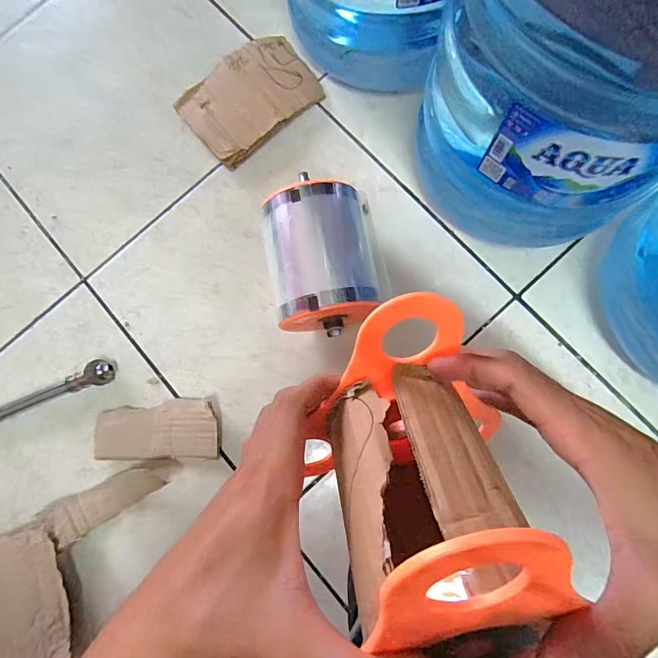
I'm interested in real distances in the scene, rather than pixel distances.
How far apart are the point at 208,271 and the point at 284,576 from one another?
0.430 meters

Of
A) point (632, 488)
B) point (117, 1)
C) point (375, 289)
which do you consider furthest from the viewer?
point (117, 1)

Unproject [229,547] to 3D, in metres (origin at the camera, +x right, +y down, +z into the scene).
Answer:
(-0.044, 0.095, 0.174)

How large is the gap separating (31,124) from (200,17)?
0.312 m

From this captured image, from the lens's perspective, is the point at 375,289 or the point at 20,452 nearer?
the point at 375,289

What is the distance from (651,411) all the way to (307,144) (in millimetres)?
546

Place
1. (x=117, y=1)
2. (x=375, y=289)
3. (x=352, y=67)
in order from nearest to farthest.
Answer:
(x=375, y=289) → (x=352, y=67) → (x=117, y=1)

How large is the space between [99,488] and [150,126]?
491 mm

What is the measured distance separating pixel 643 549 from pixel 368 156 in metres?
0.504

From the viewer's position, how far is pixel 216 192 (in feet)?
1.799

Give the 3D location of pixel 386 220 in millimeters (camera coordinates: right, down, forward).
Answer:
(76, -144, 530)

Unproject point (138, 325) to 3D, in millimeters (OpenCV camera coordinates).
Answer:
(-253, -5, 528)

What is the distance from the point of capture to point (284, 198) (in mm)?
432

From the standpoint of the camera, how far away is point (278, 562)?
16.8cm

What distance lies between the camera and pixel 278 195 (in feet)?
1.414

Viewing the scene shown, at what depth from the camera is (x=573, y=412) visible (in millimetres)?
184

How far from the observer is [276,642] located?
0.150m

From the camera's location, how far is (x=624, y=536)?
0.531ft

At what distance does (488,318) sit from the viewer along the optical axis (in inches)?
19.88

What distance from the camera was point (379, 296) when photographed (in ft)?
1.423

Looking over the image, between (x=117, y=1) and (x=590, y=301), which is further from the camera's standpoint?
(x=117, y=1)

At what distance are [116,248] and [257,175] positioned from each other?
218 mm

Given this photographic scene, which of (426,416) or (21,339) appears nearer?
(426,416)
